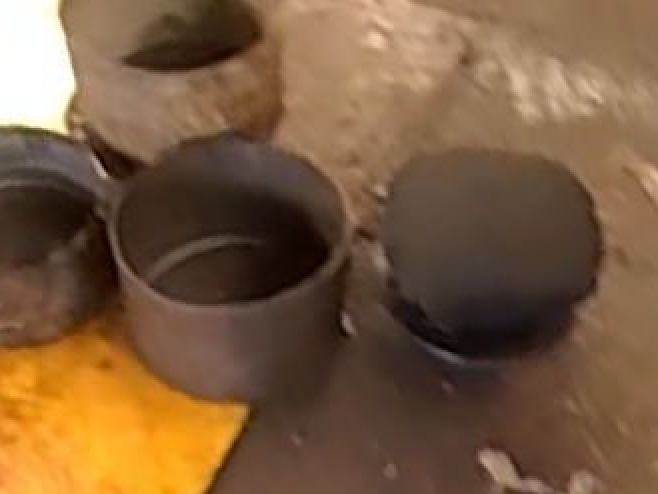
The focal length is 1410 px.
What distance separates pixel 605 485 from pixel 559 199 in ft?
1.178

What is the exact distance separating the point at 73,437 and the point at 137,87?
0.417 metres

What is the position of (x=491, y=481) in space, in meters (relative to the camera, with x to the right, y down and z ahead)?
(0.186, 0.270, 1.604)

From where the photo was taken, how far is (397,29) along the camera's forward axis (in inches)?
82.25

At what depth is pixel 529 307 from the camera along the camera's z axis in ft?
5.086

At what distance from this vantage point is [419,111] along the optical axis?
2.002m

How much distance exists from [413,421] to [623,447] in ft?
0.834

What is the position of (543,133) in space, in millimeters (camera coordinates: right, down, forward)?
(302, -162, 1985)

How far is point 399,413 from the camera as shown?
5.439 feet

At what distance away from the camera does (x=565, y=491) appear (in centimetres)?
160.8

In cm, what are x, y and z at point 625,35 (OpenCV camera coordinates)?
(44.2, -31.7, 209.4)

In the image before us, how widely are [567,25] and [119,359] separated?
844 millimetres

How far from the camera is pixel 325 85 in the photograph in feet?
6.523

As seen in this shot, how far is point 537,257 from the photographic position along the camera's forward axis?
1.518m

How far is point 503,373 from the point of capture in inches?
66.99

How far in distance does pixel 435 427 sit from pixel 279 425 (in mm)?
182

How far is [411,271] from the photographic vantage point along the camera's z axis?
1.577 meters

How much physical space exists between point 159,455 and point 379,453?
256mm
